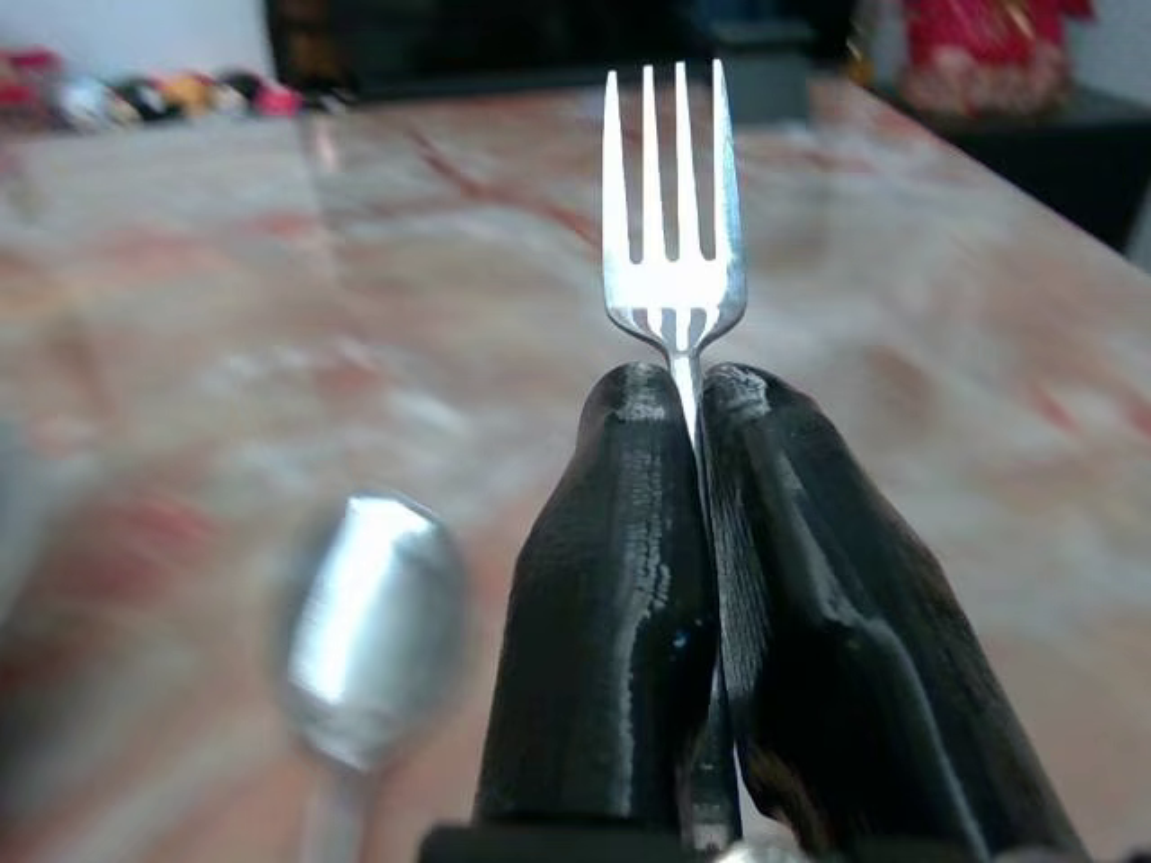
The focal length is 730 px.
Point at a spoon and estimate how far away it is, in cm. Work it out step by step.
Position in the image: (378, 619)
Edge pixels: (283, 678), (455, 678)
Size in the image = 455 − 283 = 172 px
True size ≈ 3.5 cm
Distance = focal length × true size / size in the image = 730 × 3.5 / 172 = 14.9 cm
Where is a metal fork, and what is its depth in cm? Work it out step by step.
Position in the image: (677, 304)
Edge pixels: (605, 276), (743, 265)
Size in the image = √((743 − 605)² + (276 − 265)²) = 138 px
True size ≈ 2.3 cm
Distance = focal length × true size / size in the image = 730 × 2.3 / 138 = 12.2 cm
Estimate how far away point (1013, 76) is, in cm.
92.5
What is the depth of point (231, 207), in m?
0.61
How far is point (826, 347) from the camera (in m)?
0.31
